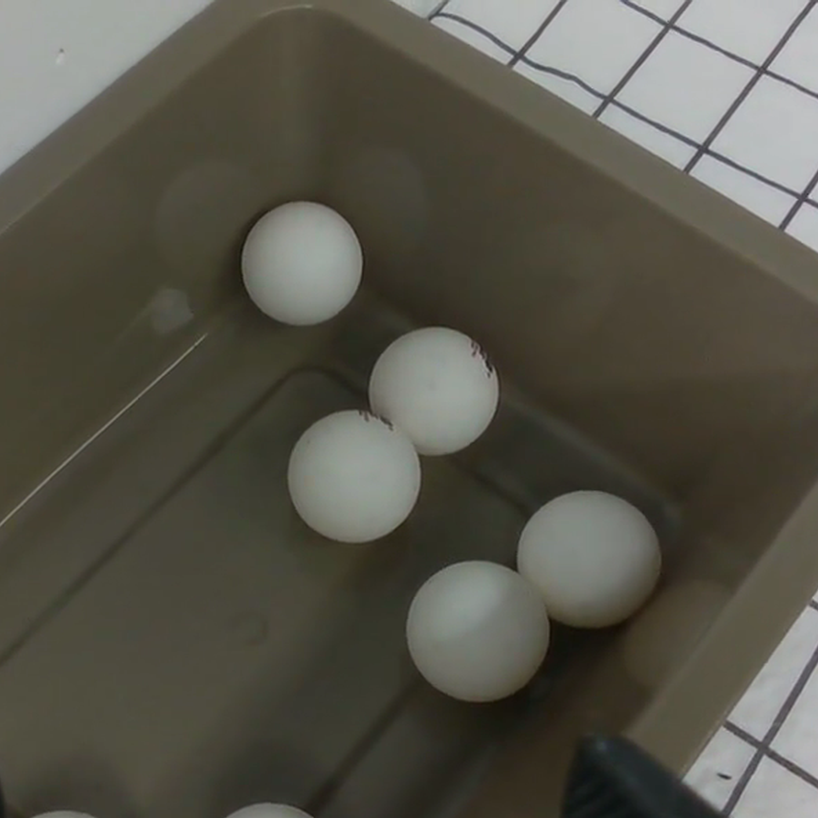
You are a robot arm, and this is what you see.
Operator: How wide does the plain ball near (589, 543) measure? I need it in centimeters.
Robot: 3.8
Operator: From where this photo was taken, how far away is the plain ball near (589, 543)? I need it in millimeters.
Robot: 369
